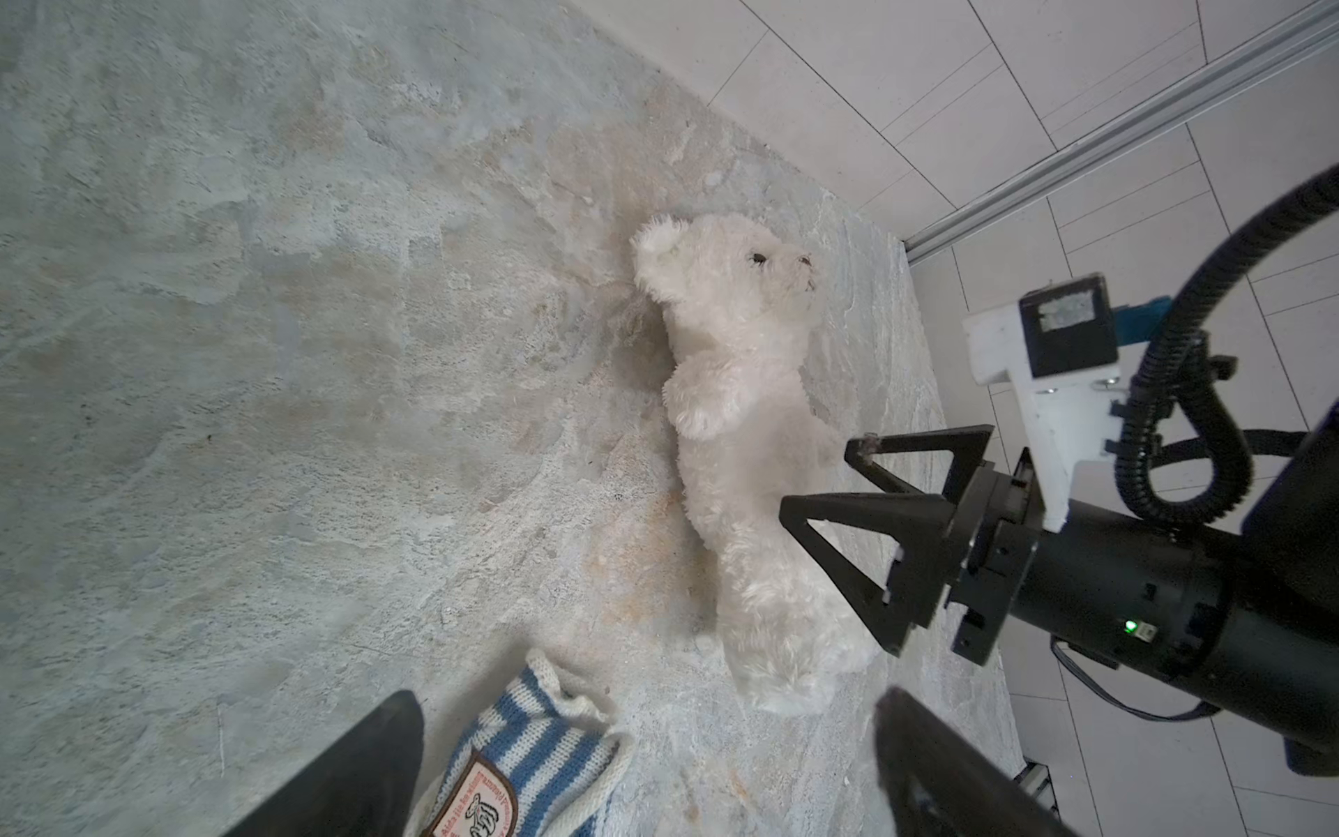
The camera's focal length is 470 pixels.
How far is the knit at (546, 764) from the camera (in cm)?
21.0
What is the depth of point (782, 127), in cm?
55.6
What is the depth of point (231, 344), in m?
0.20
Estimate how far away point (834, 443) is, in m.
0.33
